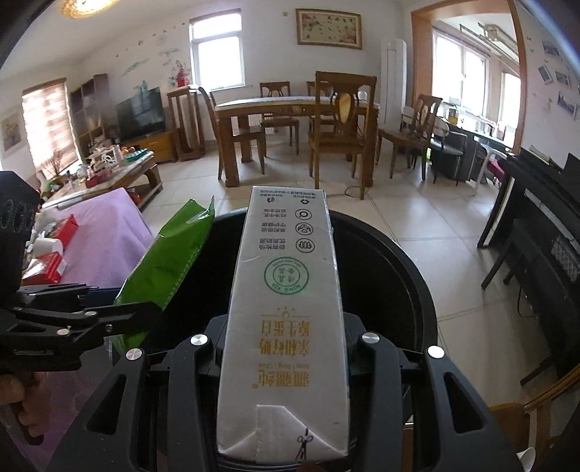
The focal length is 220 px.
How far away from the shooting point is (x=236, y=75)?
8.418ft

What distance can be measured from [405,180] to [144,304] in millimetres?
2460

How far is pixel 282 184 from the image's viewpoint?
2004mm

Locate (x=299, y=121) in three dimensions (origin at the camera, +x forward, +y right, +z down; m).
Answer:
(2.725, 0.202, -1.667)

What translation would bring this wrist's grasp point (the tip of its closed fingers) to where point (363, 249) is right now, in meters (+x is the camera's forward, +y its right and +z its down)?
(0.142, 0.098, -0.029)

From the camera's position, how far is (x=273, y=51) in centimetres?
230.2

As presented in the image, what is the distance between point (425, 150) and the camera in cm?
200.8

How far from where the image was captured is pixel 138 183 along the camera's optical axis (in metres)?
1.973

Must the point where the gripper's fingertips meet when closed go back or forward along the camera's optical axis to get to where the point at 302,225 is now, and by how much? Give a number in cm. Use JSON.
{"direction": "back", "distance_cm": 2.4}

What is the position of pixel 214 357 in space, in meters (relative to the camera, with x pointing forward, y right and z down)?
(0.073, -0.026, 0.042)

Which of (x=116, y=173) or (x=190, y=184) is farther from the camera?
(x=190, y=184)

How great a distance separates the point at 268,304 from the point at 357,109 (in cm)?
170.8

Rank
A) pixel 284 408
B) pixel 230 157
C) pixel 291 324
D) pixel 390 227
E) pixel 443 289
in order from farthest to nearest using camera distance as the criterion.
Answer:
pixel 230 157
pixel 390 227
pixel 443 289
pixel 291 324
pixel 284 408

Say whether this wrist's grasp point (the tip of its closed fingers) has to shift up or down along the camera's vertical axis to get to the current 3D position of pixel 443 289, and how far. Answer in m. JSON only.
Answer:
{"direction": "down", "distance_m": 0.224}

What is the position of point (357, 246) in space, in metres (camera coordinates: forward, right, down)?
(0.278, 0.093, 0.004)

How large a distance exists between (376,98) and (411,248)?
2631mm

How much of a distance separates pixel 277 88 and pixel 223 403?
131.42 inches

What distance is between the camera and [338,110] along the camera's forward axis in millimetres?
1386

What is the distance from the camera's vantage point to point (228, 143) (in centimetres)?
181.6

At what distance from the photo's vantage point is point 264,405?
5.4 centimetres

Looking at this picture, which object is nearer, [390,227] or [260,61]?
[390,227]

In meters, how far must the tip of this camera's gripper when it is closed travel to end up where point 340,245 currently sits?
0.188

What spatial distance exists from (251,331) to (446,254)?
5.250 feet

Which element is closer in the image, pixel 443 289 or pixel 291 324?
pixel 291 324

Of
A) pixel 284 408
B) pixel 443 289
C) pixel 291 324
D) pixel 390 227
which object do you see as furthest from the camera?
pixel 390 227

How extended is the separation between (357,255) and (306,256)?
204 mm

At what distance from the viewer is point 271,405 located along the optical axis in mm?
54
